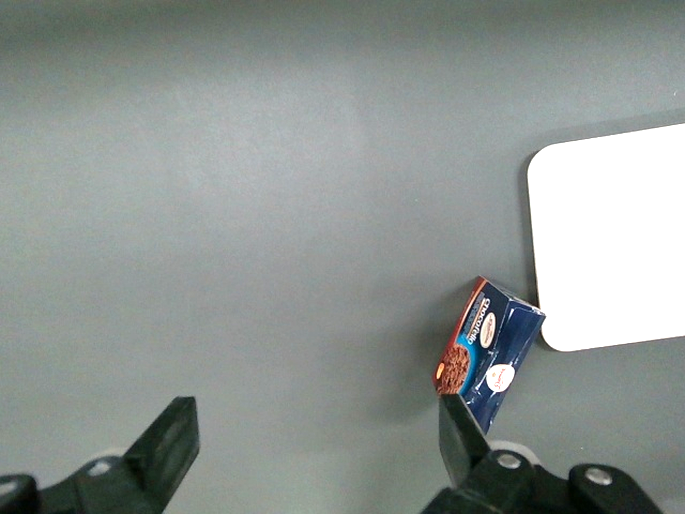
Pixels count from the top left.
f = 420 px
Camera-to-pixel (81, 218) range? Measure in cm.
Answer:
53.6 cm
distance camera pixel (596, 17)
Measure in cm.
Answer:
48.8 cm
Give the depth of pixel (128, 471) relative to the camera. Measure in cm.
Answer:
10.4 cm
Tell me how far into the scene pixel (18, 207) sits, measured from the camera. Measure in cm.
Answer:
53.4 cm
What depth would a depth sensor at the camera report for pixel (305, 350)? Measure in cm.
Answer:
57.0 cm
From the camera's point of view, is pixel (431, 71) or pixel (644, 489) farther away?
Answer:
pixel (644, 489)
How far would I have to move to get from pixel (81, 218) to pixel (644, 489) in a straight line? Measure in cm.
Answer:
86.6 cm
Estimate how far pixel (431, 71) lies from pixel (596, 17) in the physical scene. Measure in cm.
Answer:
20.1 cm
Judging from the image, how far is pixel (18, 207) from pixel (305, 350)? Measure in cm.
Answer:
41.7 cm
